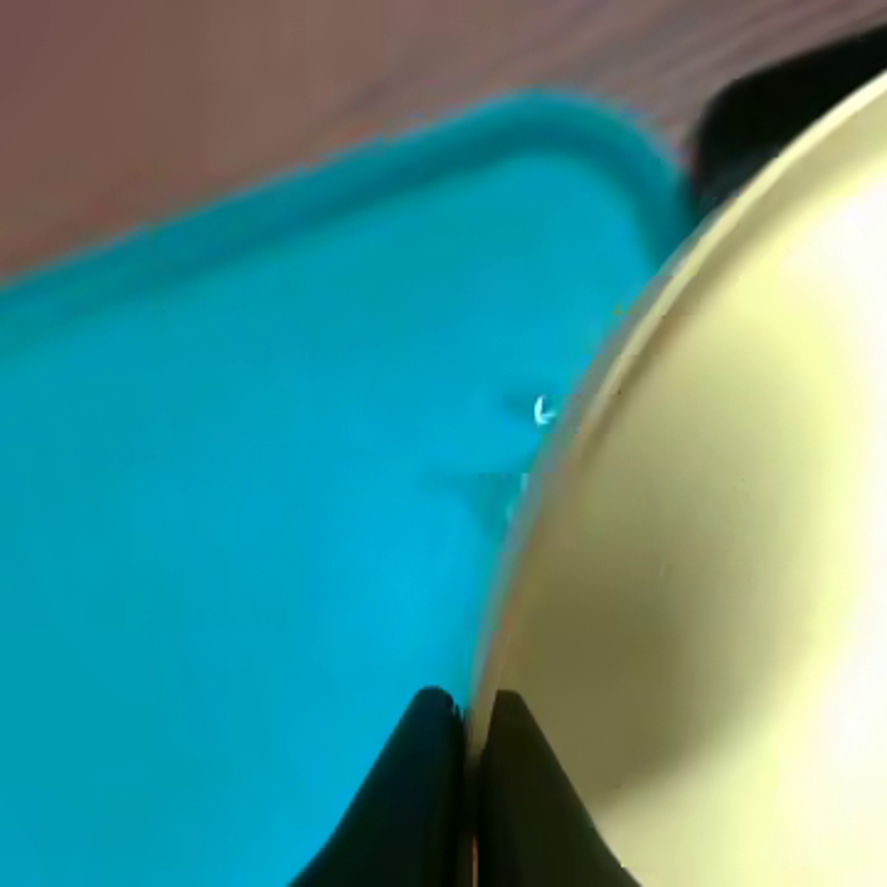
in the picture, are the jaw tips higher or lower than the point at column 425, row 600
Lower.
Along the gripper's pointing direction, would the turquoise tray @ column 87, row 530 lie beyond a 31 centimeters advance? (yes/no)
No.
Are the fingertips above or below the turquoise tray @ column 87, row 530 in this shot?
Below.
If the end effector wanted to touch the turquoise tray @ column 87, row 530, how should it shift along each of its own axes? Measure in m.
Left 0.134 meters, down 0.079 meters and forward 0.169 meters.
